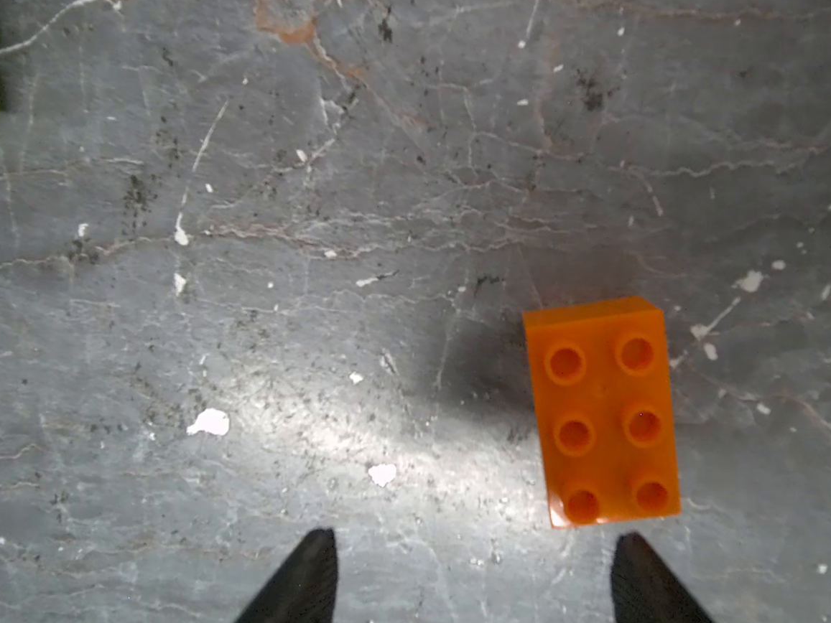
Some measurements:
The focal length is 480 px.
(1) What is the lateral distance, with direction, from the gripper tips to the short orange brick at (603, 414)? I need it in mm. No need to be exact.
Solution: Right: 27 mm
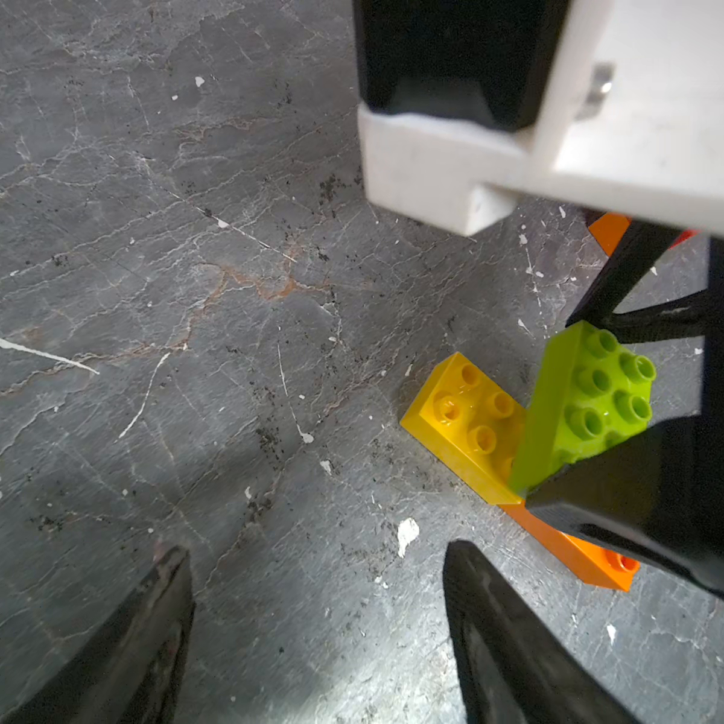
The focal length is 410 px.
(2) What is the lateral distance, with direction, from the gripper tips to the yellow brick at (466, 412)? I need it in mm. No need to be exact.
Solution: Right: 54 mm
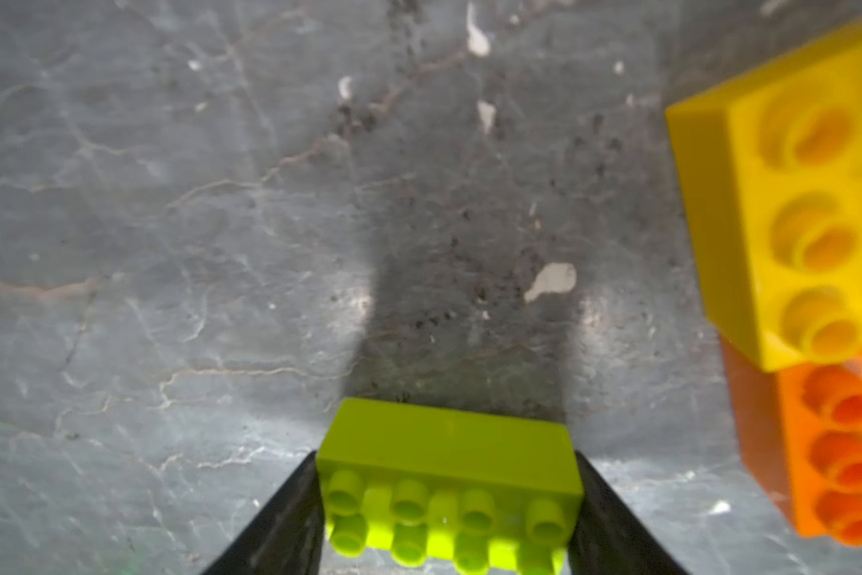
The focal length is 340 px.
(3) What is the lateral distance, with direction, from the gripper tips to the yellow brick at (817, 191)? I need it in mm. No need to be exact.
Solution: Right: 56 mm
